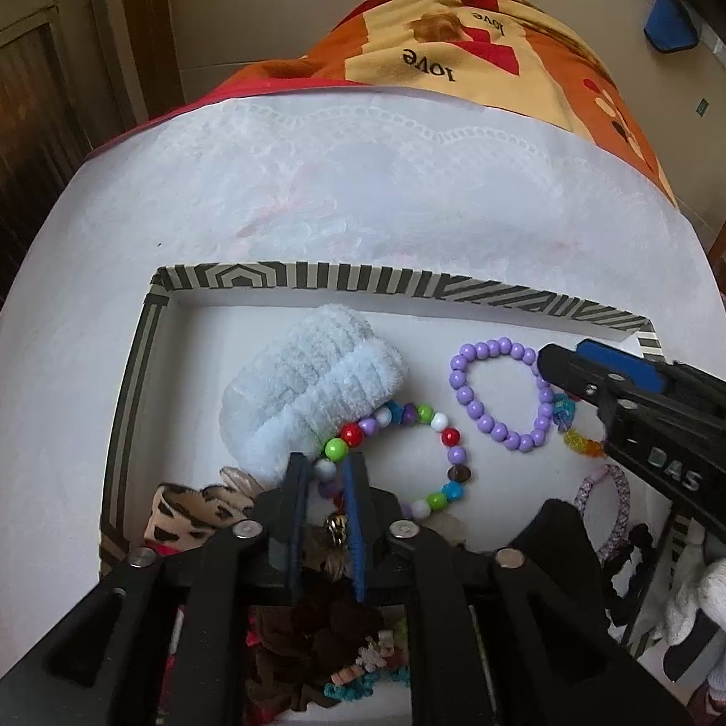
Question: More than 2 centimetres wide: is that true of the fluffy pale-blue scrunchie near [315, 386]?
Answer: yes

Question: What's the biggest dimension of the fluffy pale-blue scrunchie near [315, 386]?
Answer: roughly 7.6 centimetres

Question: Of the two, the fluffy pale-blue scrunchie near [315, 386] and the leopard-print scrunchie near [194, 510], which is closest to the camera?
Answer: the leopard-print scrunchie

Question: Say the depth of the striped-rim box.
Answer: roughly 16.4 centimetres

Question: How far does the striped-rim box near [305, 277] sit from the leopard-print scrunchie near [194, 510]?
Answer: roughly 11.7 centimetres

